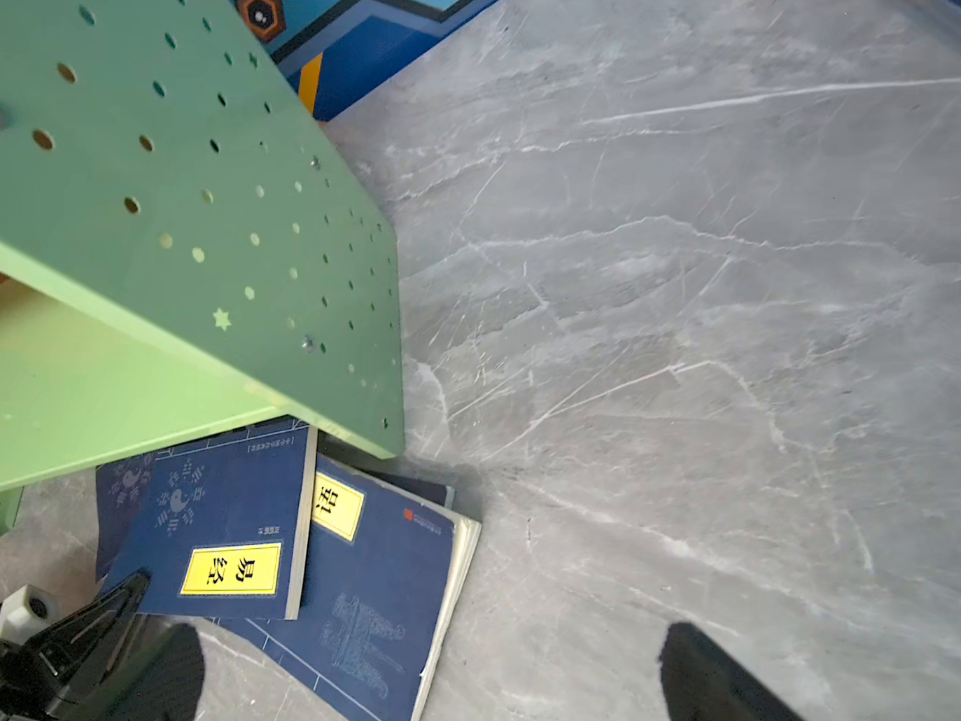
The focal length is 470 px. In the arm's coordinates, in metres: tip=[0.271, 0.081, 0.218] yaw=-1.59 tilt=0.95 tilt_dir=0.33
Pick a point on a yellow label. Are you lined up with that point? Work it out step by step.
Yellow label: at (227, 570)
Going straight down, the gripper lands at: (583, 611)
Gap right in the image ≈ -0.234 m
Gap up in the image ≈ 0.025 m
Image right, in the arm's axes = (cos(yaw), sin(yaw)) = (cos(-1.59), sin(-1.59)) = (-0.019, -1.000)
Image up, in the arm's axes = (-sin(yaw), cos(yaw)) = (1.000, -0.019)
Move = gap right × image right + gap up × image up = -0.234 × (-0.019, -1.000) + 0.025 × (1.000, -0.019) = (0.029, 0.234) m
New position = tip + move = (0.271, 0.081) + (0.029, 0.234) = (0.300, 0.315) m
Length of the move = √(0.029² + 0.234²) = 0.236 m
Lined up (within 0.02 m)? 0.236 ≥ 0.02, so no
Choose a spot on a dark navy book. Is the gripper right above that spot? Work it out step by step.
Dark navy book: at (204, 506)
Going straight down, the gripper lands at: (583, 611)
Gap right in the image ≈ -0.273 m
Gap up in the image ≈ 0.070 m
Image right, in the arm's axes = (cos(yaw), sin(yaw)) = (cos(-1.59), sin(-1.59)) = (-0.019, -1.000)
Image up, in the arm's axes = (-sin(yaw), cos(yaw)) = (1.000, -0.019)
Move = gap right × image right + gap up × image up = -0.273 × (-0.019, -1.000) + 0.070 × (1.000, -0.019) = (0.075, 0.272) m
New position = tip + move = (0.271, 0.081) + (0.075, 0.272) = (0.346, 0.353) m
Length of the move = √(0.075² + 0.272²) = 0.282 m
Lined up (within 0.02 m)? 0.282 ≥ 0.02, so no
